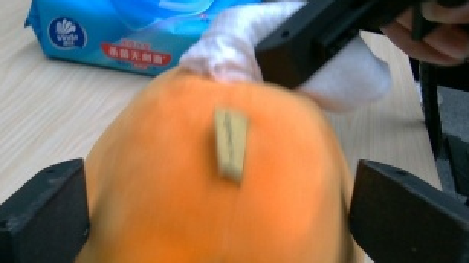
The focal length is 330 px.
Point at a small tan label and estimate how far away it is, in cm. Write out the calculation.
Pixel: (231, 120)
Opposite edges: (231, 110), (231, 178)
Size in the image = 178 - 110 = 68 px
Physical size ~ 2.1 cm
Distance = focal length * physical size / size in the image = 330 * 2.1 / 68 = 10.2 cm
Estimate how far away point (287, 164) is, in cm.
10.1
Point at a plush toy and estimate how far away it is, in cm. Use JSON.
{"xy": [219, 256], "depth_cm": 9.0}
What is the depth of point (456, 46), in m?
0.16
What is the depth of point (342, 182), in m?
0.10
